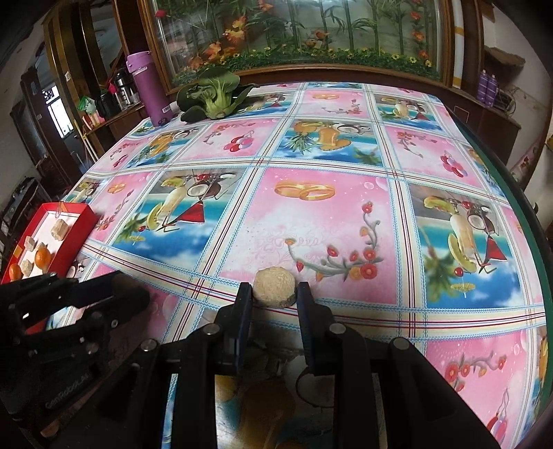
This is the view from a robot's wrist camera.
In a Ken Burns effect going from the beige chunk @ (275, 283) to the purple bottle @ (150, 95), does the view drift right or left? left
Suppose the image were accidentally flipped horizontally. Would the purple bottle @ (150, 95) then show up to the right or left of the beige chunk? right
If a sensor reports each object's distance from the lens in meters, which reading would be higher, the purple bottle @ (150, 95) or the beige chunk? the purple bottle
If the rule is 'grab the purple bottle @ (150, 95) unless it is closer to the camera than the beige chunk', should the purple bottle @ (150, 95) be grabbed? yes
